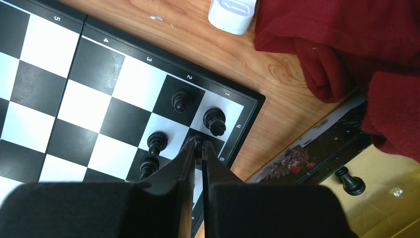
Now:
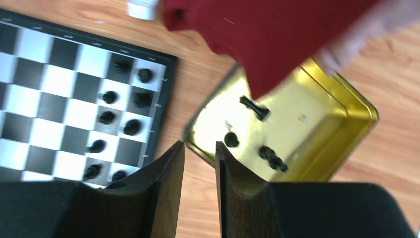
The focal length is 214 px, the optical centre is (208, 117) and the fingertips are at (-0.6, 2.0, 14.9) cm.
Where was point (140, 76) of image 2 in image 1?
[206, 118]
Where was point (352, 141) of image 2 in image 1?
out of view
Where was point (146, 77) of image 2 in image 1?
[214, 121]
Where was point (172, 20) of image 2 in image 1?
[270, 40]
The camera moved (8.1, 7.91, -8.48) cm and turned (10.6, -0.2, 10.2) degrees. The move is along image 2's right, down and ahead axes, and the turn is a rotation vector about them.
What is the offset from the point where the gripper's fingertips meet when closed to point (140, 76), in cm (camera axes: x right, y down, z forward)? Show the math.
In image 1: (206, 118)
Lens distortion: small
Without the rotation = (206, 118) rotated by (-10.6, 0.2, -10.2) degrees = (210, 158)
Shift in y = 158 - 76 = 82 px
Pixels from centre = 158 - 117 = 41 px
Depth = (focal length * move down - pixels from centre * move ahead) / shift = (214 * 7.91 - 41 * (-8.48)) / 82 = (1692.74 - (-347.68)) / 82 = 2040.42 / 82 = 24.9 cm
Right of the camera = (x - centre x) * depth / focal length = (140 - 208) * 24.9 / 214 = -7.9 cm
Down from the camera = (y - centre y) * depth / focal length = (76 - 117) * 24.9 / 214 = -4.8 cm
From the fingertips = (right, down, depth) - fingertips = (-7.9, -4.8, 24.9) - (-0.6, 2.0, 14.9) = (-7.3, -6.8, 10.0) cm
Between the fingers? no
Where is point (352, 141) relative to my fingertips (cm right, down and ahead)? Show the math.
In image 1: out of view, so can't triangulate
Depth by eye: about 25.6 cm
Right of the camera: about 17.6 cm
Down from the camera: about 2.9 cm
From the fingertips = (right, down, depth) - fingertips = (17.6, 2.9, 25.6) - (-0.6, 2.0, 14.9) = (18.2, 0.9, 10.7) cm
Between the fingers? no
